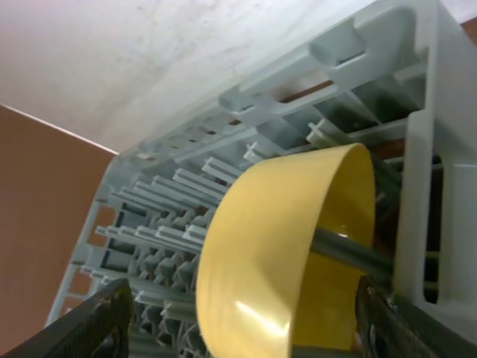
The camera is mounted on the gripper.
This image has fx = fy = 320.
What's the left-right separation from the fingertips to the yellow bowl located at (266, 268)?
right by 0.8 cm
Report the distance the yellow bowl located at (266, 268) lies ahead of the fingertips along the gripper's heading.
1.8 cm
